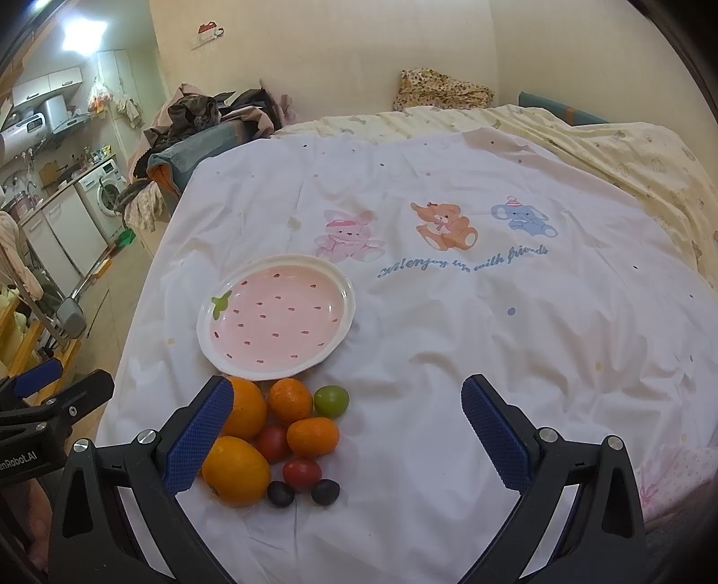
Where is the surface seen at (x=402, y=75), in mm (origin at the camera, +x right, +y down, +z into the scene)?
(312, -1272, 1174)

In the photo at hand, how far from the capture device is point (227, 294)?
1.170 ft

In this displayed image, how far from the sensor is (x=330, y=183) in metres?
0.565

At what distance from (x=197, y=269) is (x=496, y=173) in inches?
26.35

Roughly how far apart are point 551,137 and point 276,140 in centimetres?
93.7

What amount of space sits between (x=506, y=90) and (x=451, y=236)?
1.673 metres

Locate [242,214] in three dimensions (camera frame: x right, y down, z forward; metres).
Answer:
(-0.212, -0.170, 0.513)

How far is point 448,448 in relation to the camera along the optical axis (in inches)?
7.64

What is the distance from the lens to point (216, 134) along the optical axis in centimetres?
62.6

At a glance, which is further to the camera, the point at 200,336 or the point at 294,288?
the point at 294,288

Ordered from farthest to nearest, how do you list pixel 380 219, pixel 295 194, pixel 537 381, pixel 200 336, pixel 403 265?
pixel 295 194
pixel 380 219
pixel 403 265
pixel 200 336
pixel 537 381

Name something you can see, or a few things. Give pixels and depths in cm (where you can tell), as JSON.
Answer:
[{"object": "green fruit", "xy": [331, 401], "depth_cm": 23.9}, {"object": "pink strawberry-patterned plate", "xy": [211, 342], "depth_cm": 29.8}, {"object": "yellow blanket", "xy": [628, 148]}]

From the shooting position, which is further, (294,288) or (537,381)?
(294,288)

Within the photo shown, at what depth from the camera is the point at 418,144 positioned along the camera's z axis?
2.400 ft

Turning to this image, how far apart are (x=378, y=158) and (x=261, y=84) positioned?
1.052 metres

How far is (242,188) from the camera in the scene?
1.928 ft

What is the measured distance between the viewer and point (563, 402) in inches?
7.90

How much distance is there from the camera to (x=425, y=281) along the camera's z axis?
1.097 ft
